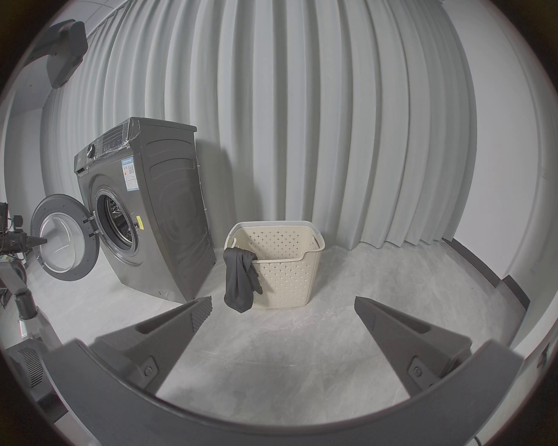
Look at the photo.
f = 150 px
Prompt: Where in the image can you see the basket?
Response: 285,262

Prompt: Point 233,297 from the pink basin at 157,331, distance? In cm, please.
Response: I'd need a view that shows the pink basin, and this one doesn't.

Prompt: Give a pixel on the garment, and its distance along the optical axis in cm.
Response: 239,278, 48.1 centimeters

